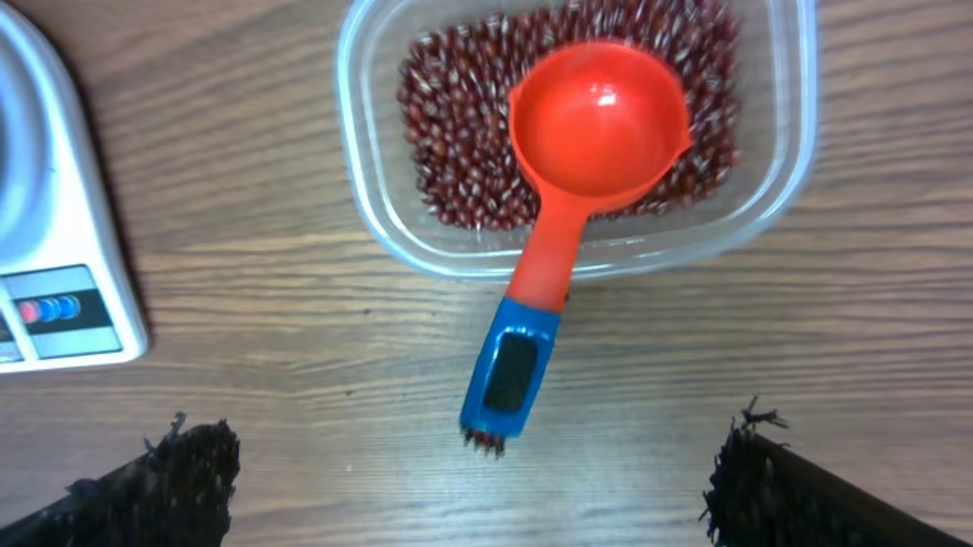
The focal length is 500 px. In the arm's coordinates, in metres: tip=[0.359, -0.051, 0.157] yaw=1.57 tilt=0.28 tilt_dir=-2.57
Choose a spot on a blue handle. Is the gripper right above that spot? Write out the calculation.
Blue handle: pixel (528, 324)
Where the gripper would land: (518, 330)
Error right in the picture ~ 0.003 m
Error up in the picture ~ 0.001 m
Picture right, in the arm's axes = (cos(yaw), sin(yaw)) = (cos(1.57), sin(1.57)) = (0.001, 1.000)
Picture up, in the arm's axes = (-sin(yaw), cos(yaw)) = (-1.000, 0.001)
Move = error right * picture right + error up * picture up = 0.003 * (0.001, 1.000) + 0.001 * (-1.000, 0.001) = (-0.001, 0.003) m
Goal = tip + move = (0.359, -0.051) + (-0.001, 0.003) = (0.358, -0.048) m
Length of the move = sqrt((-0.001)**2 + 0.003**2) = 0.003 m
Lined up (within 0.02 m)? 0.003 < 0.02, so yes
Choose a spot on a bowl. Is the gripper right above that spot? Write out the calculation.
Bowl: pixel (643, 243)
Where the gripper would land: (518, 330)
Error right in the picture ~ 0.043 m
Error up in the picture ~ 0.027 m
Picture right, in the arm's axes = (cos(yaw), sin(yaw)) = (cos(1.57), sin(1.57)) = (0.001, 1.000)
Picture up, in the arm's axes = (-sin(yaw), cos(yaw)) = (-1.000, 0.001)
Move = error right * picture right + error up * picture up = 0.043 * (0.001, 1.000) + 0.027 * (-1.000, 0.001) = (-0.027, 0.043) m
Goal = tip + move = (0.359, -0.051) + (-0.027, 0.043) = (0.332, -0.008) m
Length of the move = sqrt((-0.027)**2 + 0.043**2) = 0.051 m
Lined up (within 0.02 m)? 0.051 >= 0.02, so no
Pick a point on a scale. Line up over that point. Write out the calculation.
Scale: pixel (72, 325)
Where the gripper would land: (518, 330)
Error right in the picture ~ -0.271 m
Error up in the picture ~ -0.036 m
Picture right, in the arm's axes = (cos(yaw), sin(yaw)) = (cos(1.57), sin(1.57)) = (0.001, 1.000)
Picture up, in the arm's axes = (-sin(yaw), cos(yaw)) = (-1.000, 0.001)
Move = error right * picture right + error up * picture up = -0.271 * (0.001, 1.000) + (-0.036) * (-1.000, 0.001) = (0.036, -0.271) m
Goal = tip + move = (0.359, -0.051) + (0.036, -0.271) = (0.395, -0.322) m
Length of the move = sqrt(0.036**2 + (-0.271)**2) = 0.273 m
Already lined up (within 0.02 m)? 0.273 >= 0.02, so no
